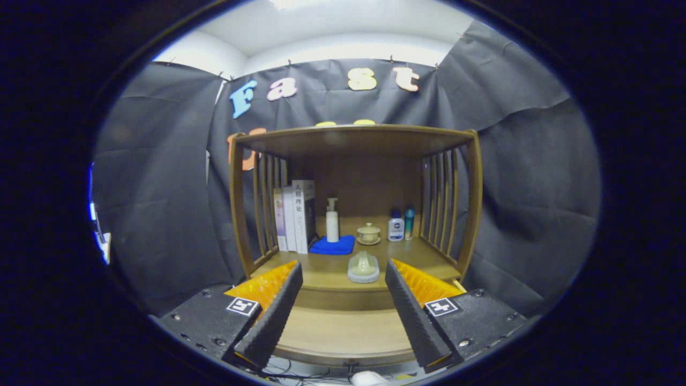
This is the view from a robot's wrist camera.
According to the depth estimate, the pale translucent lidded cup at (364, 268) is 359 millimeters from the camera.
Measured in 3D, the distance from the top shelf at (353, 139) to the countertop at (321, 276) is 393 millimeters.
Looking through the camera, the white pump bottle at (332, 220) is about 624 millimeters away.
